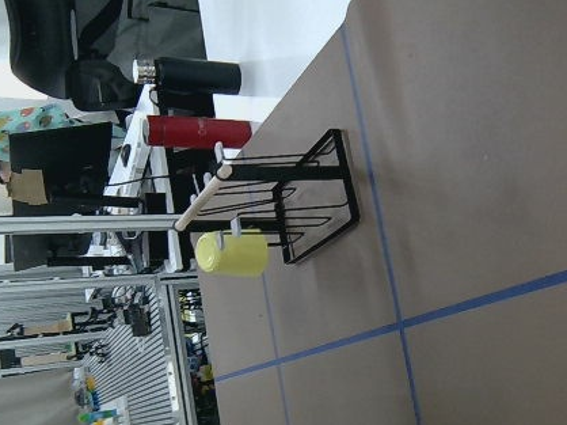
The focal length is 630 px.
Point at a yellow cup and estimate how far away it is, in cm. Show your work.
Position in the image: (224, 254)
Edge pixels: (196, 254), (267, 254)
Size in pixels = 267 - 196 = 71 px
Real size ≈ 10.3 cm
Depth = focal length · real size / size in pixels = 630 · 10.3 / 71 = 91.4 cm
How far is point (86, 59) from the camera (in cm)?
229.3
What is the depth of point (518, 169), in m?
0.565
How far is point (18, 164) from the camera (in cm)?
206.1
